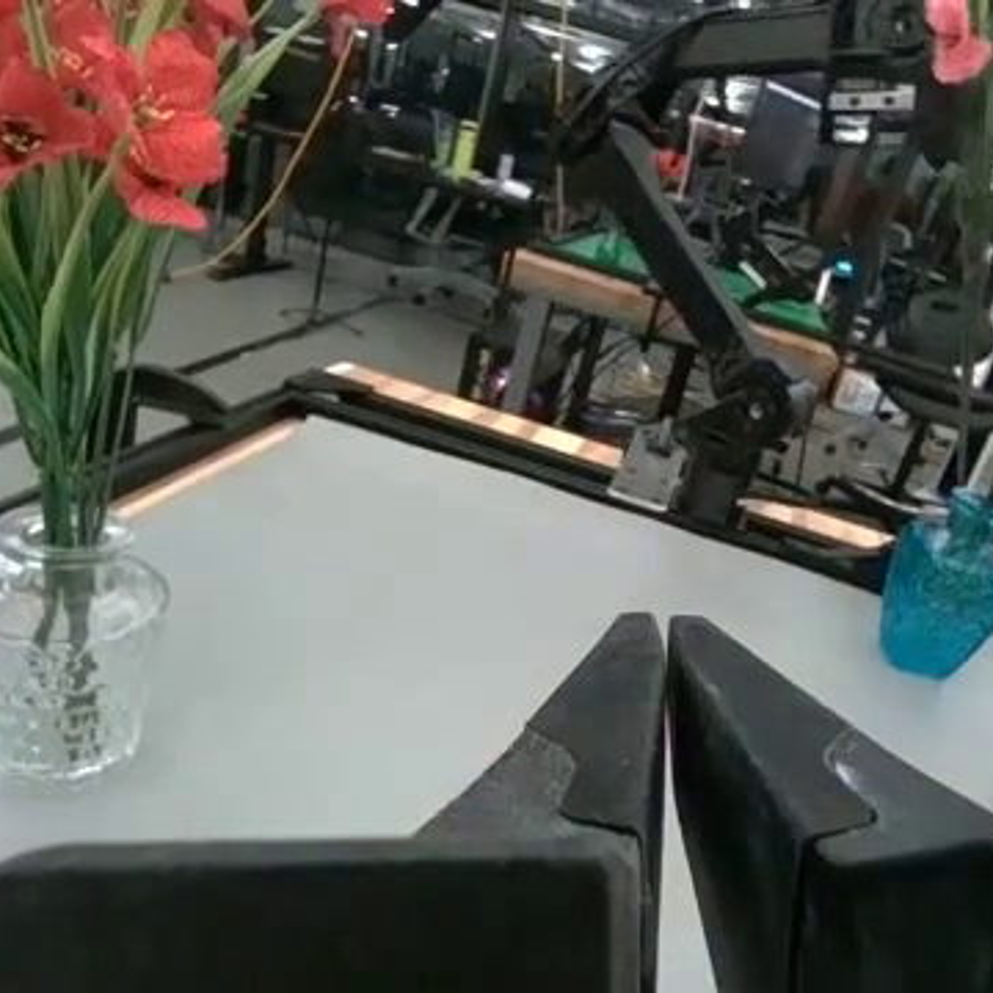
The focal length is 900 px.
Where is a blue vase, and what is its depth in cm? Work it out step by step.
Position in the image: (947, 586)
Opposite edges: (933, 677), (971, 490)
Size in pixels = √((971 - 933)² + (677 - 490)²) = 191 px
Physical size ≈ 13.1 cm
Depth = focal length · physical size / size in pixels = 900 · 13.1 / 191 = 61.7 cm
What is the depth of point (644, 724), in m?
0.075
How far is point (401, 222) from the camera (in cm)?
464.8
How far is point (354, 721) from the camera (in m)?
0.422
